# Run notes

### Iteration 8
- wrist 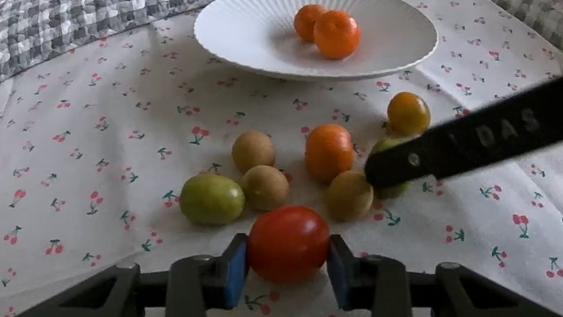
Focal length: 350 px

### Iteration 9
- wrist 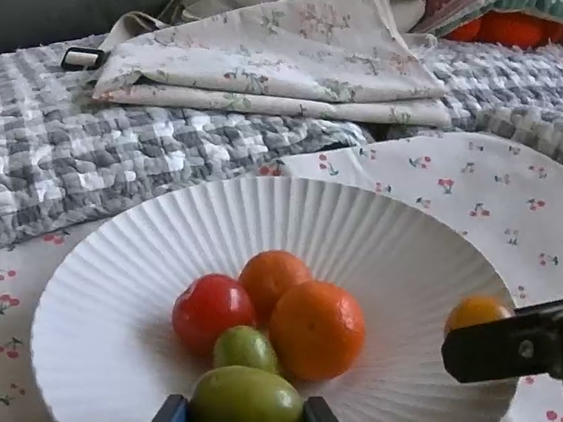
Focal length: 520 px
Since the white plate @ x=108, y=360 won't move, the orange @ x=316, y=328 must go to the left in the image to meet it.
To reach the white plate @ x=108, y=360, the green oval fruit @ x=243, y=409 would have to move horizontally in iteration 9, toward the left.
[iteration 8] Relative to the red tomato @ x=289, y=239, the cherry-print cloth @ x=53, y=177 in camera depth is farther.
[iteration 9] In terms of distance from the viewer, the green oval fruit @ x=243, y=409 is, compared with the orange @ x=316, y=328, closer.
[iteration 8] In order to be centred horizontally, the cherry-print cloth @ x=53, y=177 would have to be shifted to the right.
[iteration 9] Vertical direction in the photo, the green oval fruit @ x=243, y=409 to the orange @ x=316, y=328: up.
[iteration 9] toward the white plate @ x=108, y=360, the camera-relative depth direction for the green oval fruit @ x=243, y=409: farther
